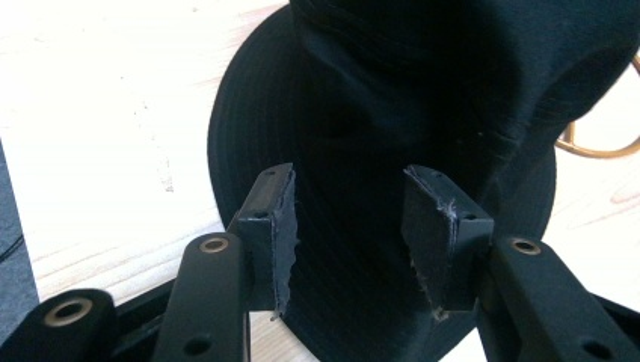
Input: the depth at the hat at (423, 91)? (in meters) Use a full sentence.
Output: The camera is separated from the hat at (423, 91) by 0.120 m.
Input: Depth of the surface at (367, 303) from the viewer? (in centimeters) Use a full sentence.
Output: From the lens, the surface at (367, 303) is about 18.7 cm away.
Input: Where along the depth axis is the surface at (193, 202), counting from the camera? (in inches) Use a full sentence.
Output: Along the camera's viewing axis, the surface at (193, 202) is 8.2 in out.
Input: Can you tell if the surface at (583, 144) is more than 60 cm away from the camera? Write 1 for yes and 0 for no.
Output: 0
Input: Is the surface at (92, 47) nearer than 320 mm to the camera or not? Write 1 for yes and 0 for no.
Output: 1
